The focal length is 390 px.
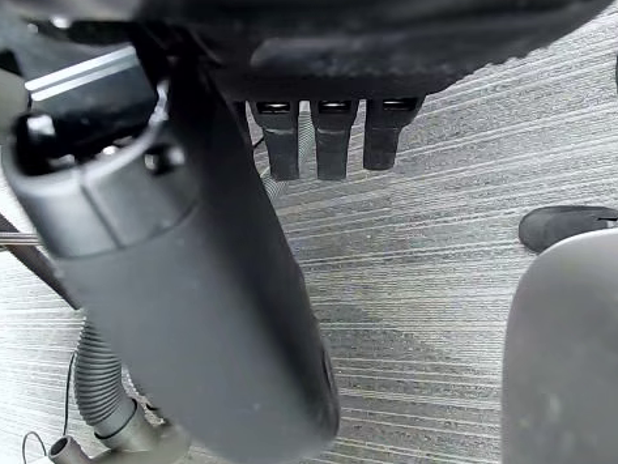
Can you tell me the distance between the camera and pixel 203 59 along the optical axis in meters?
0.061

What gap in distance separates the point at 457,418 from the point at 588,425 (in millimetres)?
550

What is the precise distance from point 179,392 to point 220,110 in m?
0.048

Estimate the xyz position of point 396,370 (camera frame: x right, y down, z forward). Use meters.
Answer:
(0.141, 0.225, 0.658)

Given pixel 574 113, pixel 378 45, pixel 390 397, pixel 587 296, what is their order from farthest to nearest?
pixel 390 397 → pixel 574 113 → pixel 587 296 → pixel 378 45

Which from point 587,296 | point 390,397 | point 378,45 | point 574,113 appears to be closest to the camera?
point 378,45

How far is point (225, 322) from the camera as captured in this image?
2.47 inches

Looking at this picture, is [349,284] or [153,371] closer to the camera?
[153,371]

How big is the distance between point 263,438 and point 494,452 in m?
0.644

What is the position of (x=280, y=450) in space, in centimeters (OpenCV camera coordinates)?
(-0.6, 4.5, 8.4)

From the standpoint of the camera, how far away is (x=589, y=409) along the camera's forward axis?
13.1 cm

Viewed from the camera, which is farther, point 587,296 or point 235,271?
point 587,296

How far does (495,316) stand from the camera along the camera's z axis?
0.582 m

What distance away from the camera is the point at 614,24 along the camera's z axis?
19.56 inches

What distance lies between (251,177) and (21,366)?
155.4cm

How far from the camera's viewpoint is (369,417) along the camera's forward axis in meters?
0.683

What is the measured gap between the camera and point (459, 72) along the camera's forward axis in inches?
2.92

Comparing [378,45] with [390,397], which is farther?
[390,397]

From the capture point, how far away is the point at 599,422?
0.420 feet

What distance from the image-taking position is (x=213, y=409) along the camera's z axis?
0.073 metres

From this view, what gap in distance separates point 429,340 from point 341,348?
0.154m

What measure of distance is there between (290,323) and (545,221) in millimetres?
554

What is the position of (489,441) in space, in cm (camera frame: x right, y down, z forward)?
(26.2, 30.4, 59.6)
